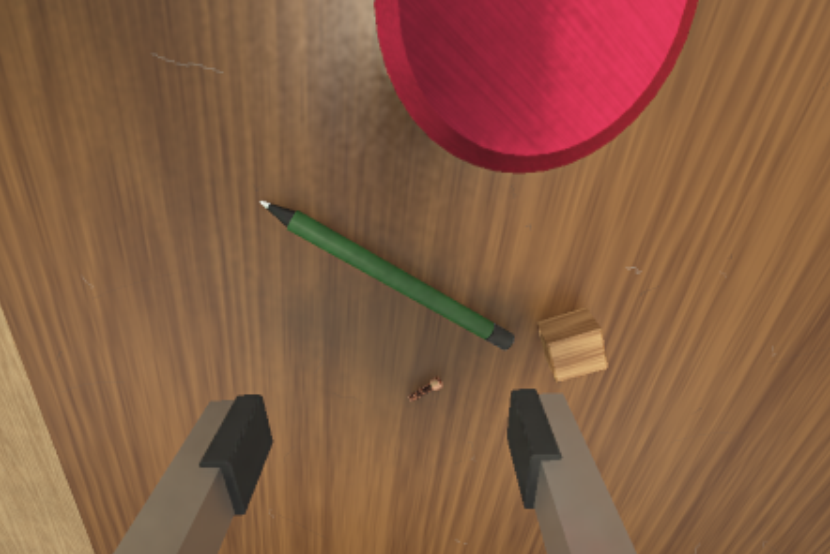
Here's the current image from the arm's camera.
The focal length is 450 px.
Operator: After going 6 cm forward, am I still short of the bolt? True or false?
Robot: true
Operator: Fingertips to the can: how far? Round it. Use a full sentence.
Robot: The straight-line distance between the gripper tips and the can is 9 cm.
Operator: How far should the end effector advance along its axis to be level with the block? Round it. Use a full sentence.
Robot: In the pointing direction, the distance still to close between the jaws and the block is 10 cm.
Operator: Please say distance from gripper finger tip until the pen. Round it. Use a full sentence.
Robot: From the end effector fingertips to the pen it is 11 cm.
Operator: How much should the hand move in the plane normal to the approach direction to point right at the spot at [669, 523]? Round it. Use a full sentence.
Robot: Aligning the claw with the spot at [669, 523] in the gripper's own frame takes 20 cm to the right and 21 cm down.
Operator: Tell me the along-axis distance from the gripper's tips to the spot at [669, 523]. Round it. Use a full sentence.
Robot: The fingertips would draw even with the spot at [669, 523] after a forward move of 13 cm.
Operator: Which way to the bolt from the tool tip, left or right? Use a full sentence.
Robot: To reach the bolt, the hand has to go right.
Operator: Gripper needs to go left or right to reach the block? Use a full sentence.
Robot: With respect to the fingers, the block is located on the right.
